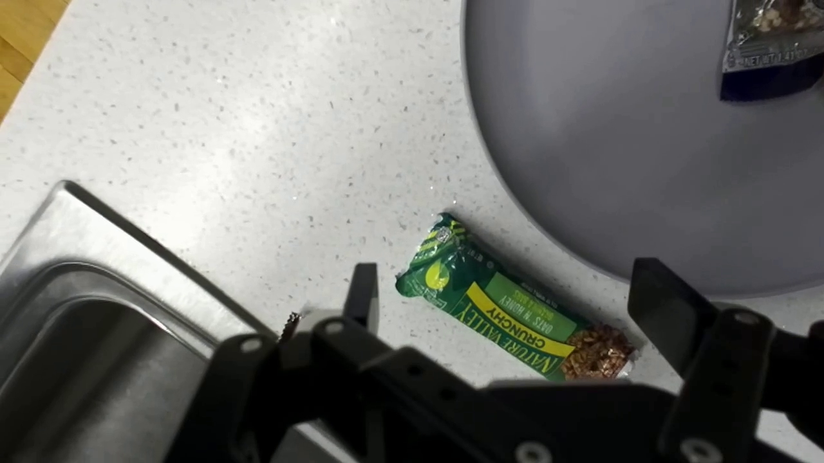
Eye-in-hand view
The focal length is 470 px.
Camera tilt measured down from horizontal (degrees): 72
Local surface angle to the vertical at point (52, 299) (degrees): 80
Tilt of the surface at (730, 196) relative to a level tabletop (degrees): 2
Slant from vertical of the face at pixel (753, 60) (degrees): 76
